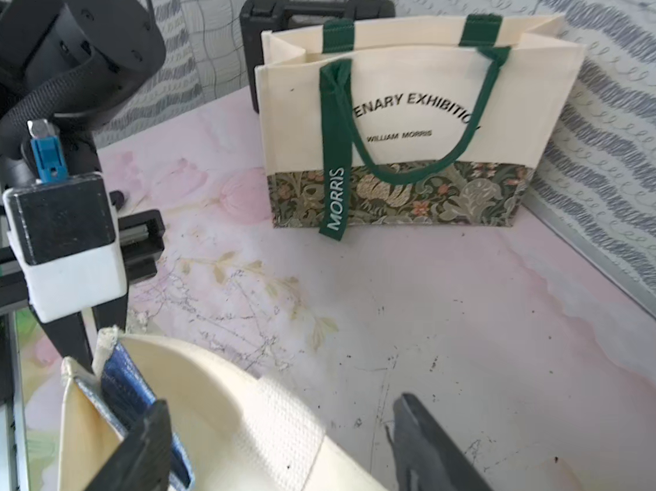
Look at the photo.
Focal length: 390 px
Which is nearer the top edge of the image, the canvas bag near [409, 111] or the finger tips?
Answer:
The canvas bag near [409, 111].
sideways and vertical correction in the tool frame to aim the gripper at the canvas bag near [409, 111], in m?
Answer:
Right by 0.153 metres, down by 0.035 metres.
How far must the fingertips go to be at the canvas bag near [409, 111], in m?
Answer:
0.429 metres.
